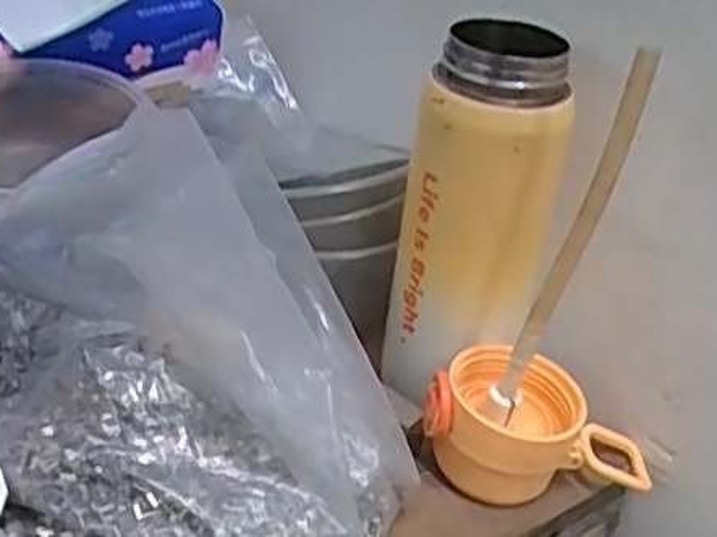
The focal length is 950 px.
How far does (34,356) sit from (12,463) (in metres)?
0.04

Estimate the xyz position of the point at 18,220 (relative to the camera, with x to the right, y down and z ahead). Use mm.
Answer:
(-129, -18, 359)

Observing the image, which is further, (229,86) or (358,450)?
(229,86)

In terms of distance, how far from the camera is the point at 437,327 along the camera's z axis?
46.9 centimetres

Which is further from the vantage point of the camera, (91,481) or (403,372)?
(403,372)

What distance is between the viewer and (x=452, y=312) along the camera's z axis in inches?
18.24

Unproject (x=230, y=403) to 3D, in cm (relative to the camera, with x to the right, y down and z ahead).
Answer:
(-5.3, 5.6, 39.5)

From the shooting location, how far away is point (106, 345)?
374 mm

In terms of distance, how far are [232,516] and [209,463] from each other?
0.02 metres

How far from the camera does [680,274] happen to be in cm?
43.2

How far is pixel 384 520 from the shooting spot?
398 millimetres

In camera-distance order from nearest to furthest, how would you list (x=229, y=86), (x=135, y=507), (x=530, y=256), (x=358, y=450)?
(x=135, y=507) < (x=358, y=450) < (x=530, y=256) < (x=229, y=86)

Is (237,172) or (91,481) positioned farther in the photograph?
(237,172)

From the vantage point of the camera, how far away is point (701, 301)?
432 millimetres

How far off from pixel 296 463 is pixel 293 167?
0.613 feet

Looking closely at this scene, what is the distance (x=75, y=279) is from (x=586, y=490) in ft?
0.86

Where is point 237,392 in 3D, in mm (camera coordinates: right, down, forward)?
(-50, 51, 391)

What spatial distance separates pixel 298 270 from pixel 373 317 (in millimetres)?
95

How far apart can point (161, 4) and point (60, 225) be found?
0.20 m

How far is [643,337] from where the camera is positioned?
0.45 metres

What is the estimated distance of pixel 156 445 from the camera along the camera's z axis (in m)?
0.37

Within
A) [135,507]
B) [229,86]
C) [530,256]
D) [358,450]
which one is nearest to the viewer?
[135,507]

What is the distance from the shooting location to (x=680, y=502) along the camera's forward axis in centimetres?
47.4
